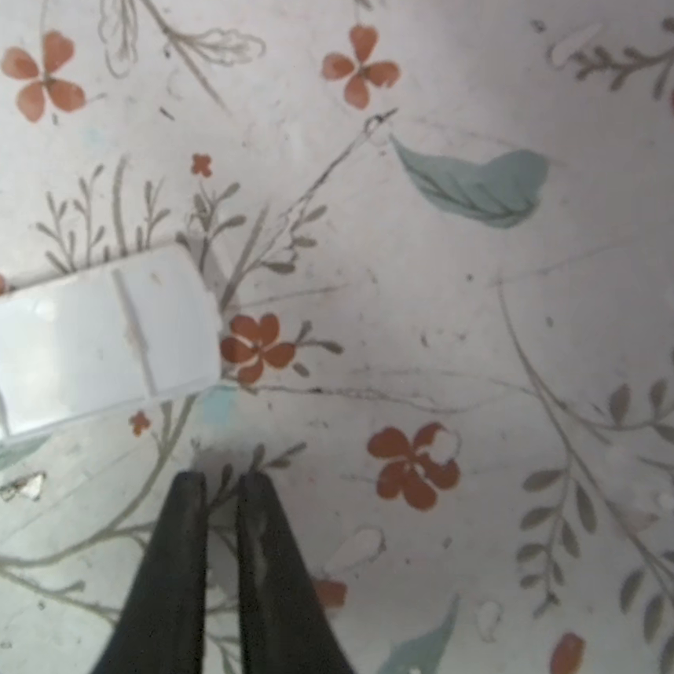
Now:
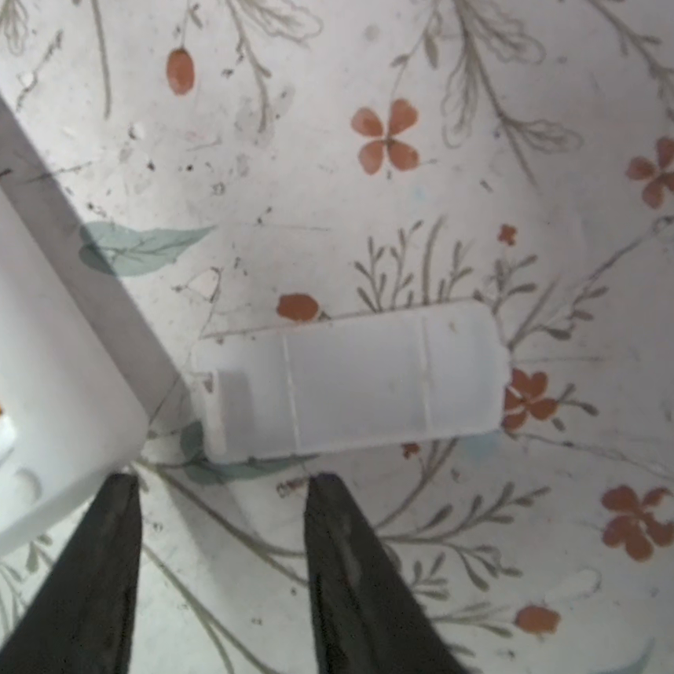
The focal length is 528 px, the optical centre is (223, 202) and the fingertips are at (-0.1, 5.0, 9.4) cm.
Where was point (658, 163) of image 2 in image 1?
[356, 56]
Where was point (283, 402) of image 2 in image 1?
out of view
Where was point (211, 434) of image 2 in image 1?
out of view
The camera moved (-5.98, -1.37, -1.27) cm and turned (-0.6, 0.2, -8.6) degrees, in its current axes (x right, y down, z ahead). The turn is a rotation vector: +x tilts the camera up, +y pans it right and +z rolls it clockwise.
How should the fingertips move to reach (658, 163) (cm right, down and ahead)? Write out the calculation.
Match in image 1: (356, 56)
Lens distortion: small
Corrected for the turn = (356, 56) rotated by (0.6, -0.2, 8.6) degrees = (375, 72)
Parallax in x = 375 − 658 = -283 px
Pixels from centre = 375 − 223 = 152 px
Depth = (focal length × move right − pixels from centre × move ahead) ÷ parallax = (528 × (-5.98) − 152 × (-1.27)) ÷ (-283) = (-3157.44 − (-193.04)) ÷ (-283) = -2964.4 ÷ (-283) = 10.5 cm
Right of the camera = (x − centre x) × depth ÷ focal length = (658 − 223) × 10.5 ÷ 528 = 8.7 cm
Down from the camera = (y − centre y) × depth ÷ focal length = (163 − 202) × 10.5 ÷ 528 = -0.8 cm
Offset = (right, down, depth) − fingertips = (8.7, -0.8, 10.5) − (-0.1, 5.0, 9.4) = (8.8, -5.8, 1.1) cm
If I closed now, would that point be between the fingertips? no
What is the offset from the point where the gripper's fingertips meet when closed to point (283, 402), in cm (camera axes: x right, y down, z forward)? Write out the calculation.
Match in image 1: out of view, so can't triangulate
Depth ≈ 10.8 cm
Right of the camera ≈ 1.2 cm
Down from the camera ≈ 3.8 cm
Offset = (right, down, depth) − fingertips = (1.2, 3.8, 10.8) − (-0.1, 5.0, 9.4) = (1.3, -1.2, 1.4) cm
If I closed now, would that point be between the fingertips? no
